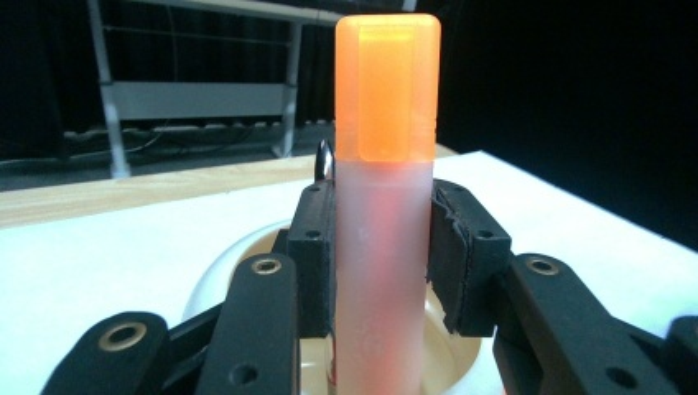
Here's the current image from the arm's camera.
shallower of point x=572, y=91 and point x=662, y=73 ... Point x=662, y=73
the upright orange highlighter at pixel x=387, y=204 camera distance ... 0.081 m
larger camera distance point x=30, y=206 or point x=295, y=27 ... Point x=295, y=27
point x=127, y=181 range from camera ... 0.364 m
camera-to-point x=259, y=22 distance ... 1.656 m
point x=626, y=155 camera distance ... 0.792 m
